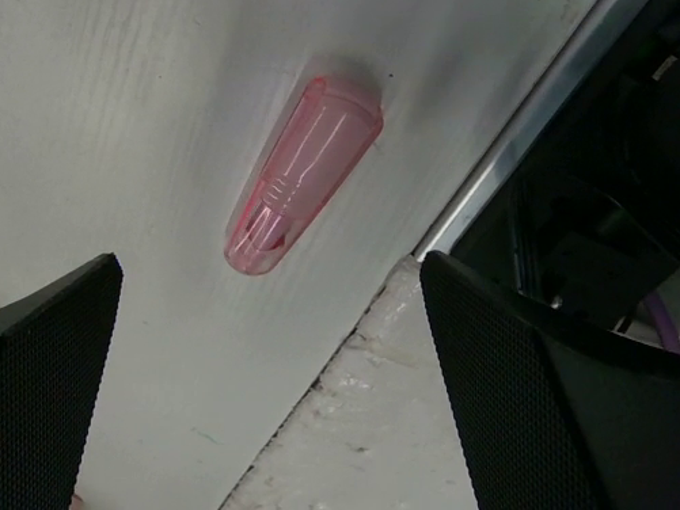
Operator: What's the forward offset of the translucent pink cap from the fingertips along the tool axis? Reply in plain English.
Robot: In the gripper's forward direction, the gap from the tips to the translucent pink cap measures 3.6 cm.
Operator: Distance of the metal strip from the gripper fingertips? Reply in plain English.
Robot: Measured at the fingertips, my distance to the metal strip is 10.3 cm.
